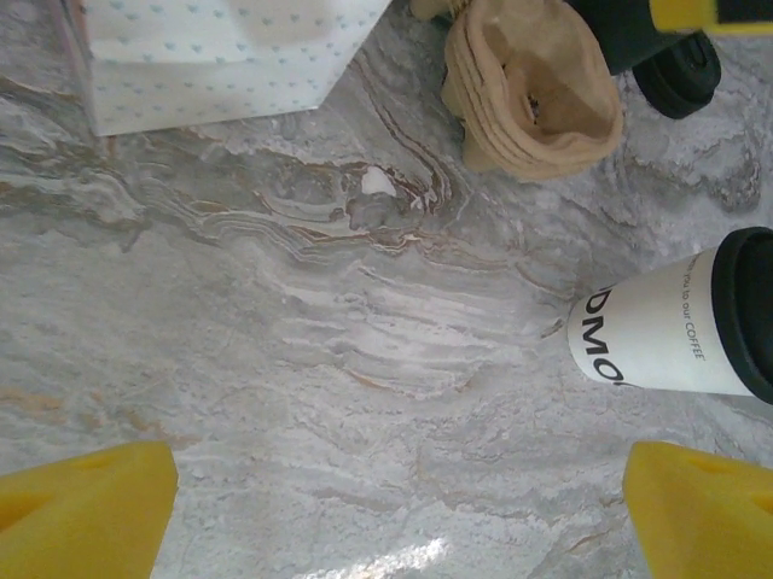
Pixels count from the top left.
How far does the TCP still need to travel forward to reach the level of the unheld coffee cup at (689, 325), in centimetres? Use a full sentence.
Moving straight along its axis, the tool tip reaches the level of the unheld coffee cup at (689, 325) after 13.6cm.
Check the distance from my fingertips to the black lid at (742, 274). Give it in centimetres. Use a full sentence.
Measured at the fingertips, my distance to the black lid at (742, 274) is 21.1cm.
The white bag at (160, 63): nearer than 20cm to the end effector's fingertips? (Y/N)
Y.
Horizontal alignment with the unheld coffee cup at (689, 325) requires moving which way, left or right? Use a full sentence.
From the hand's current position, the unheld coffee cup at (689, 325) is to the right.
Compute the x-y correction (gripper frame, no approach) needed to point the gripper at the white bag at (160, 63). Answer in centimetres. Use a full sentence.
Aligning the claw with the white bag at (160, 63) in the tool frame takes 9.1cm to the left and 7.3cm up.
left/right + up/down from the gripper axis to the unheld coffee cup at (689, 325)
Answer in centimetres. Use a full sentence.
Aligning the claw with the unheld coffee cup at (689, 325) in the gripper's own frame takes 14.4cm to the right and 4.4cm down.
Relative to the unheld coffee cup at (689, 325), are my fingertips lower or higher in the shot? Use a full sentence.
The fingertips are lower in the shot.
